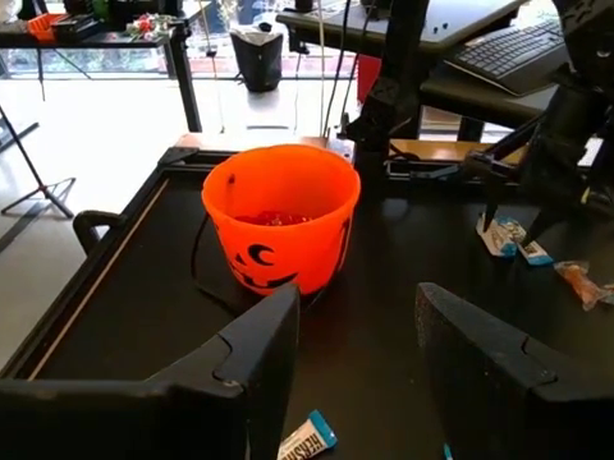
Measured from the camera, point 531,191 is 47.2 centimetres away.
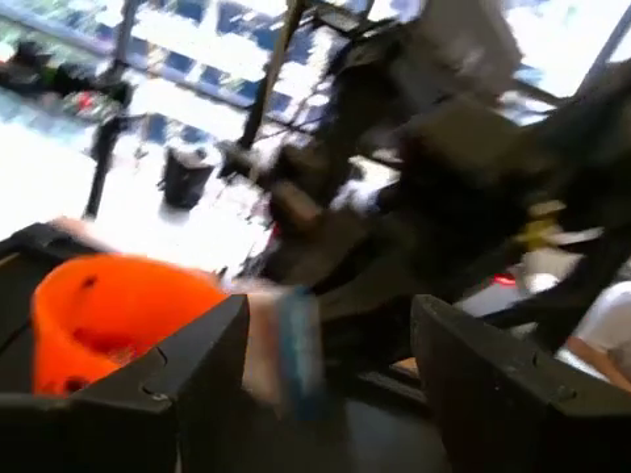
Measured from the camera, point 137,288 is 42.8 centimetres away.
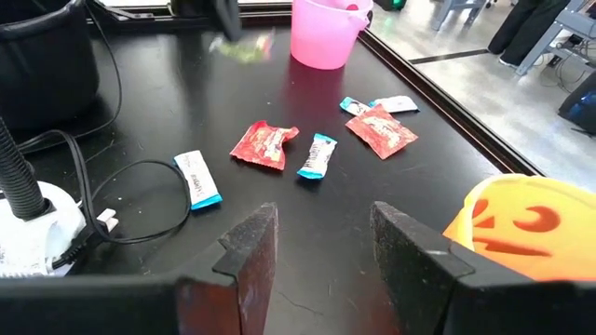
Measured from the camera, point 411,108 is 52.5 centimetres away.
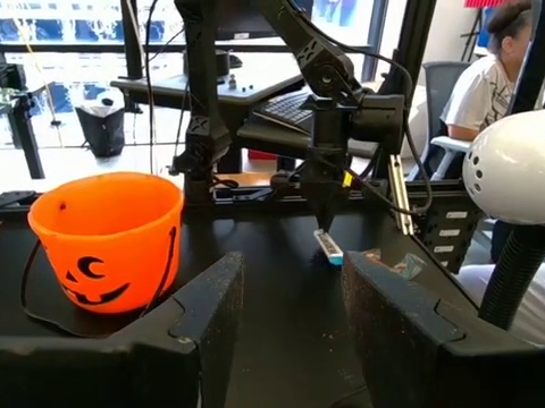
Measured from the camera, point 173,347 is 5.6 centimetres away.
